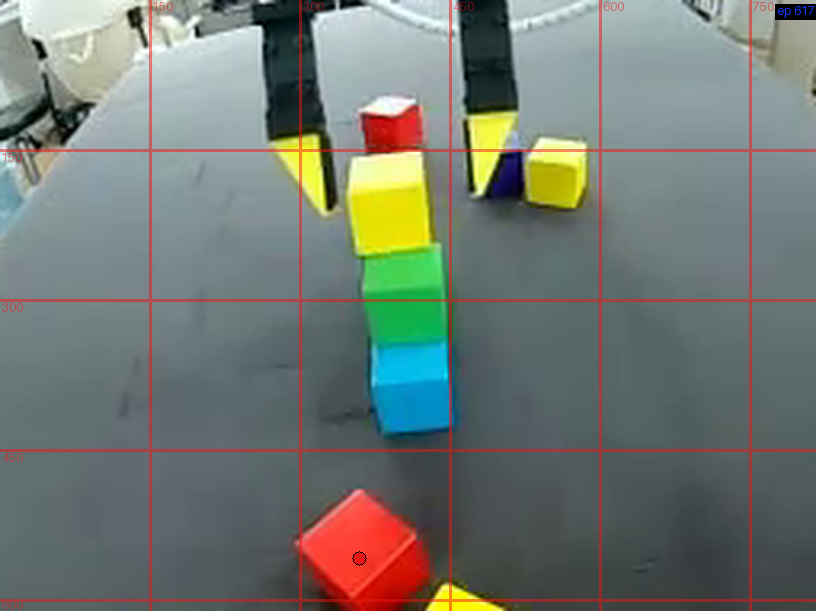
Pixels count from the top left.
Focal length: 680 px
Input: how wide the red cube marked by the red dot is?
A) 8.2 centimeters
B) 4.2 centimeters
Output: B) 4.2 centimeters
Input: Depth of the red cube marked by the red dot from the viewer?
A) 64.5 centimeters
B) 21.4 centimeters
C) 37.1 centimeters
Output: B) 21.4 centimeters
